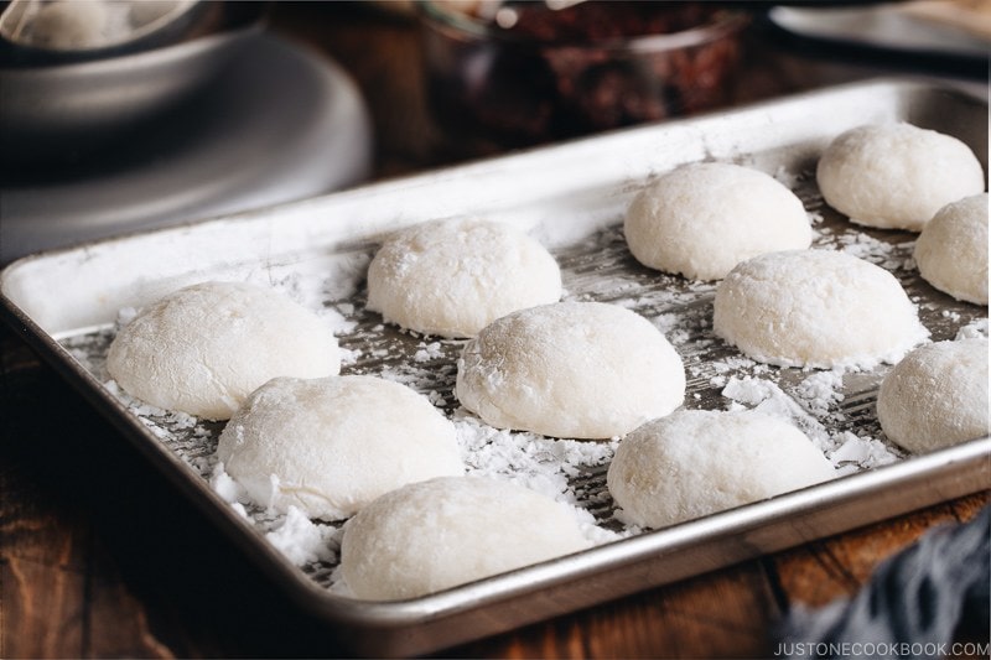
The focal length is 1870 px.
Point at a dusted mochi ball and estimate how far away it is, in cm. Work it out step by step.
Pixel: (452, 536)
Edge pixels: (341, 554), (576, 516)
Size in pixels = sqrt((576 - 341)**2 + (554 - 516)**2) = 238 px
Real size ~ 5.3 cm
Distance from the camera = focal length * real size / size in pixels = 1870 * 5.3 / 238 = 41.6 cm
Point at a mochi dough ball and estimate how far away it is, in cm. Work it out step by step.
Pixel: (336, 442)
Edge pixels: (217, 450), (455, 437)
Size in pixels = sqrt((455 - 217)**2 + (450 - 437)**2) = 238 px
Real size ~ 5.8 cm
Distance from the camera = focal length * real size / size in pixels = 1870 * 5.8 / 238 = 45.6 cm
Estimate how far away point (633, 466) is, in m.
0.442
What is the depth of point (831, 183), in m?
0.580
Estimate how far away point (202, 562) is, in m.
0.432
